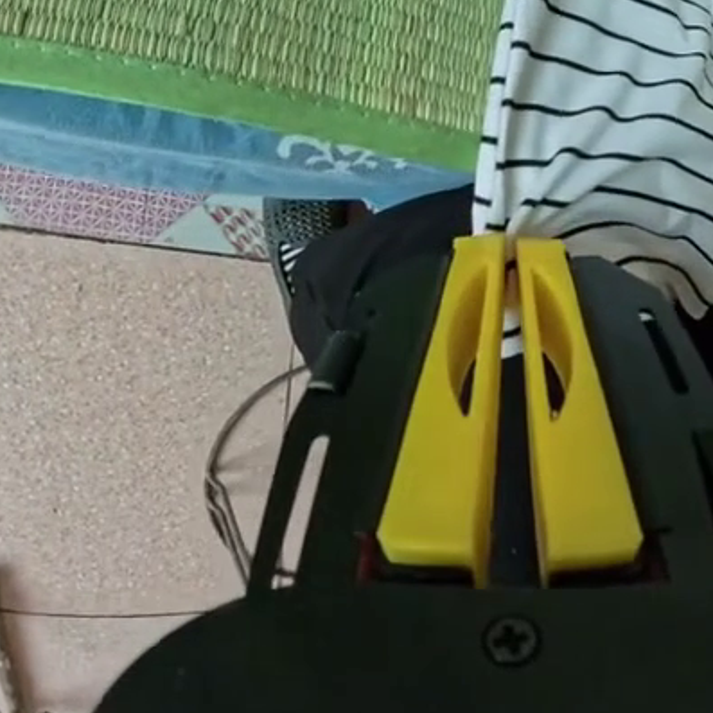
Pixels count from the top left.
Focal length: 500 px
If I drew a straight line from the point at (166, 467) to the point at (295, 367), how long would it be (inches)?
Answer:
12.0 in.
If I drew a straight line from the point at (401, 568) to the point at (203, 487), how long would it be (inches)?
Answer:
37.6 in.
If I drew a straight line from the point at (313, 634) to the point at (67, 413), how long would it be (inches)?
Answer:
36.3 in.
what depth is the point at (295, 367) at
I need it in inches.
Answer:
36.6 in.
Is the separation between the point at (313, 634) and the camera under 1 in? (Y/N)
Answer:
N.
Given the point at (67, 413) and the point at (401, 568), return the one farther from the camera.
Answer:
The point at (67, 413).
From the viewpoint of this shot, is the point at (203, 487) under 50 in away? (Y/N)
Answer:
Y.
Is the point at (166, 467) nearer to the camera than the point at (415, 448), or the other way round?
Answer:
The point at (415, 448).
